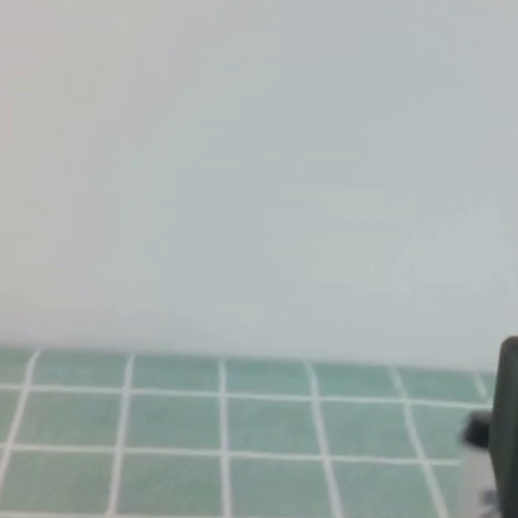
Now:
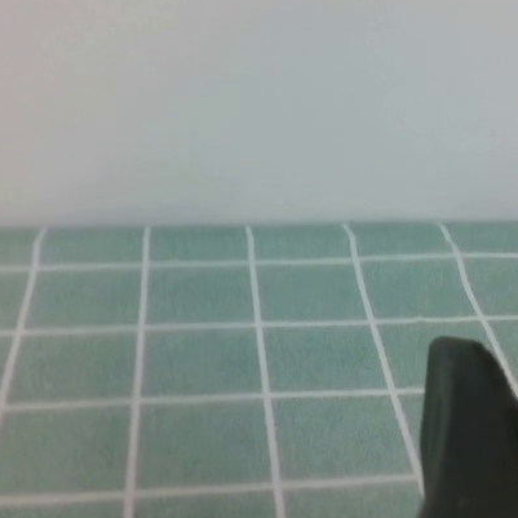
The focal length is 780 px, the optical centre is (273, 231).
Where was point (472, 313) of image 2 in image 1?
[414, 456]
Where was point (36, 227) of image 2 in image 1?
[32, 349]
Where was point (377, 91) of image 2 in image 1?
[342, 252]
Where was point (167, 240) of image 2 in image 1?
[147, 368]
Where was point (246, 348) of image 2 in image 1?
[211, 475]
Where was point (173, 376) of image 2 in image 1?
[145, 497]
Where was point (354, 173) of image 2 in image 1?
[319, 320]
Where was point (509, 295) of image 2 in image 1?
[448, 441]
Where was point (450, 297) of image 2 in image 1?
[396, 440]
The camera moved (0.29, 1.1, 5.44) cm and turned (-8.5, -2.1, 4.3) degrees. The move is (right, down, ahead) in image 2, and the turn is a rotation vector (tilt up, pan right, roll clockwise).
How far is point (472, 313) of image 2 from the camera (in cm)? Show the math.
Match in image 1: (414, 456)
Lens distortion: small
Corrected for the turn = (414, 456) rotated by (8.5, 2.1, -4.3) degrees = (451, 324)
Disparity in x = 451 - 472 = -21 px
Pixels from centre = 451 - 273 = 178 px
Depth = (focal length * move right - pixels from centre * move ahead) / disparity = (780 * 0.29 - 178 * 5.44) / (-21) = (226.2 - 968.32) / (-21) = -742.12 / (-21) = 35.3 cm
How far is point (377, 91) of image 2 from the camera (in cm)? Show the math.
Match in image 1: (342, 252)
Lens distortion: small
Corrected for the turn = (342, 252) rotated by (8.5, 2.1, -4.3) degrees = (369, 129)
Disparity in y = 129 - 91 = 38 px
Pixels from centre = 129 - 231 = -102 px
Depth = (focal length * move down - pixels from centre * move ahead) / disparity = (780 * 1.1 - (-102) * 5.44) / 38 = (858 - (-554.88)) / 38 = 1412.88 / 38 = 37.2 cm
